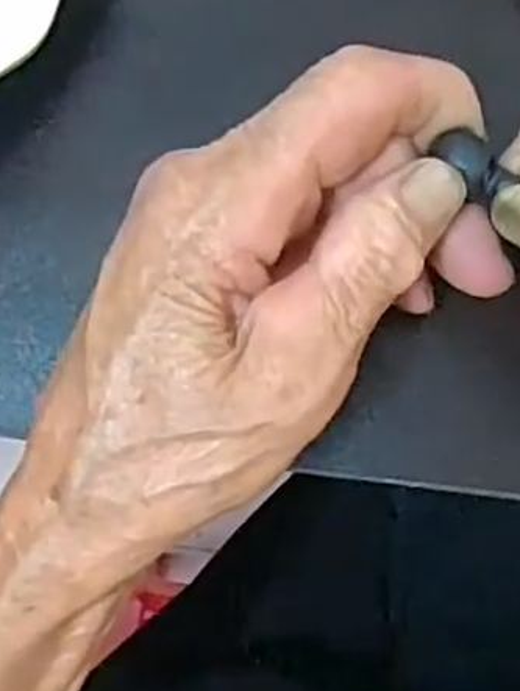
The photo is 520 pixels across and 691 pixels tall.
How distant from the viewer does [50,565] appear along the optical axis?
19.9cm

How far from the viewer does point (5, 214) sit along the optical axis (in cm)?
25.7

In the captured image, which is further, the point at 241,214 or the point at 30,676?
the point at 30,676

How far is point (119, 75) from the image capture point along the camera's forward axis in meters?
0.267

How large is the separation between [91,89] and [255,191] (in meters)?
0.104

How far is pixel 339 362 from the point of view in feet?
0.607

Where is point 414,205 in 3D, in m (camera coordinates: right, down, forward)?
(0.033, -0.030, 0.194)

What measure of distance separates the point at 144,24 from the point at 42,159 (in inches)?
1.96

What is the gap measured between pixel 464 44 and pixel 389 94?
9.7 centimetres

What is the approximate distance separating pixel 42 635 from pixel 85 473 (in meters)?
0.048

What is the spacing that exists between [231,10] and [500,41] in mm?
80

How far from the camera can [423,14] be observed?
0.274 meters

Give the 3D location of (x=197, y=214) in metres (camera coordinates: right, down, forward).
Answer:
(-0.012, -0.026, 0.181)

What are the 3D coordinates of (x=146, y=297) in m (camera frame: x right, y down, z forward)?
(-0.023, -0.010, 0.184)

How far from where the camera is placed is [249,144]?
0.605ft

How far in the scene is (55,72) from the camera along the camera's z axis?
26.0 cm

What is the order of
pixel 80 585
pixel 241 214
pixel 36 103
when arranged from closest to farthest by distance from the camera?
1. pixel 241 214
2. pixel 80 585
3. pixel 36 103

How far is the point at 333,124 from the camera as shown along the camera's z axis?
7.30 inches

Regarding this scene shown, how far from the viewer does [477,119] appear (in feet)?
0.657

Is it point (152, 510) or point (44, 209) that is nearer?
point (152, 510)

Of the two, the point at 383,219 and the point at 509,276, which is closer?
the point at 383,219

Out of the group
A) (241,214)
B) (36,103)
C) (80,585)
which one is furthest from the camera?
(36,103)

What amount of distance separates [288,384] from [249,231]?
31 millimetres
